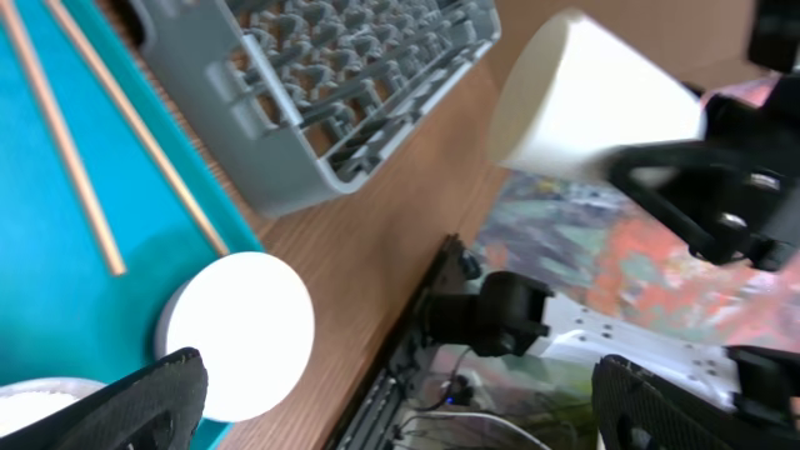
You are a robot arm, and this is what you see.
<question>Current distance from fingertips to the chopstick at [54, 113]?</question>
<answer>11.4 inches.</answer>
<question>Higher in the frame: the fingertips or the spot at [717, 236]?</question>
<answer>The spot at [717, 236].</answer>
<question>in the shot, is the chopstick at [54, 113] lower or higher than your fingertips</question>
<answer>Higher.</answer>
